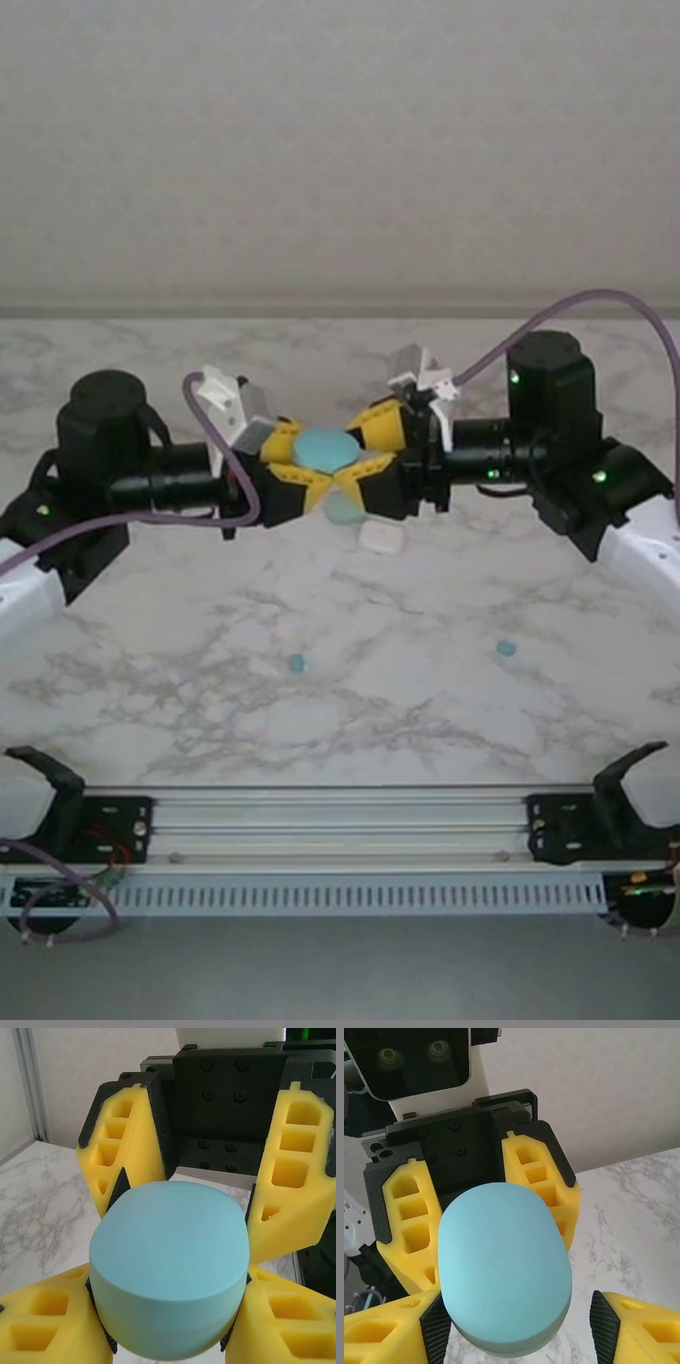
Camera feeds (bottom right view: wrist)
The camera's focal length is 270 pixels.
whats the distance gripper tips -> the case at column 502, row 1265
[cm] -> 2.0
